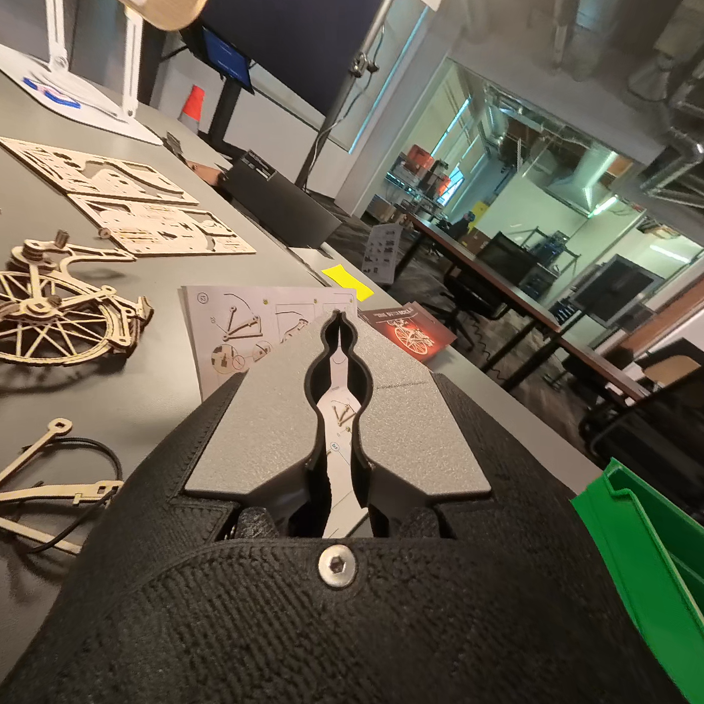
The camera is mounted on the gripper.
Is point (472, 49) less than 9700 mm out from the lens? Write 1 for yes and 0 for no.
1

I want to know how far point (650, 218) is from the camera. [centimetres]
483.6 cm.

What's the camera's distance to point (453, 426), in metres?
0.080 m.

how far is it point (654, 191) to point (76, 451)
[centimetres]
601.8 cm.

